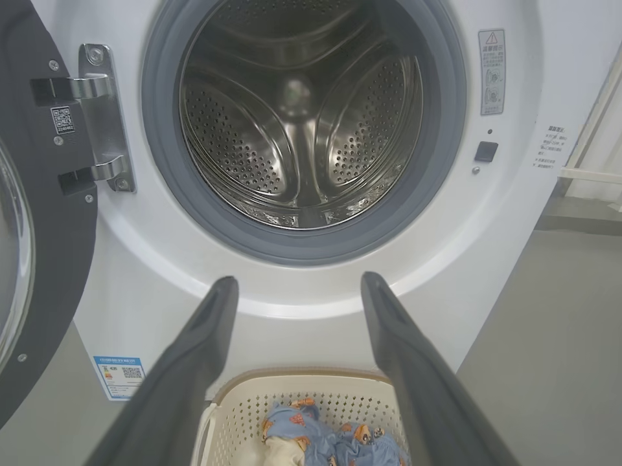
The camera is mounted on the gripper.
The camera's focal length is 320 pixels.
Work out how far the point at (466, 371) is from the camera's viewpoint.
about 26.0 in
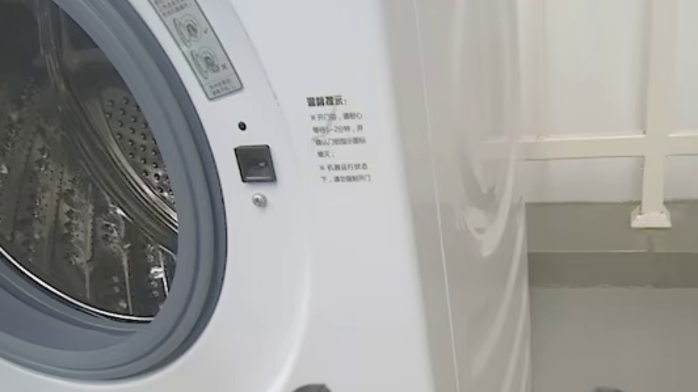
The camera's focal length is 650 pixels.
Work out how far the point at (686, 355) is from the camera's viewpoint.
about 35.6 in
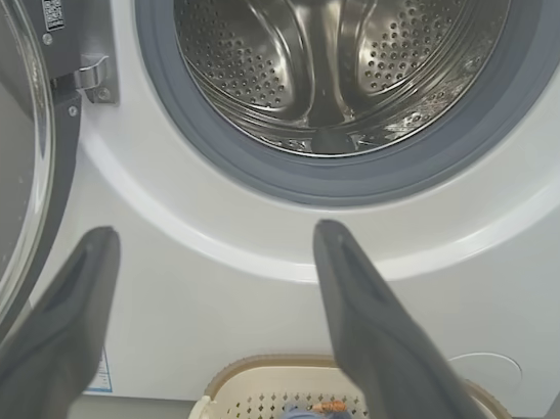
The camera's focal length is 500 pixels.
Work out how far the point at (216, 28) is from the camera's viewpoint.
about 28.6 in
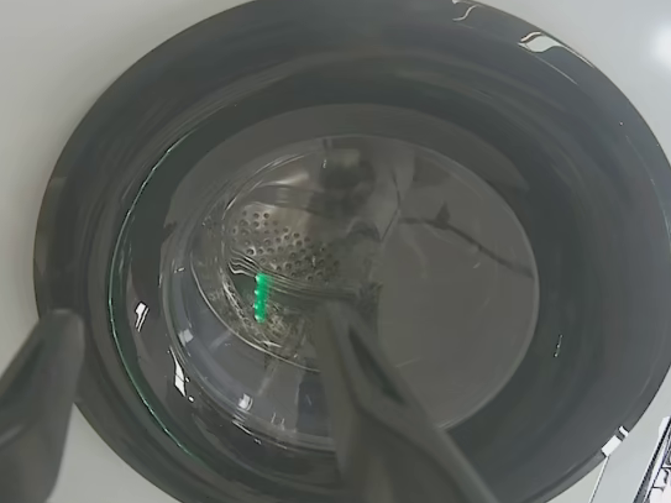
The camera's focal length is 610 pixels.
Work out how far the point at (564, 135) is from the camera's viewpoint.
about 16.6 in
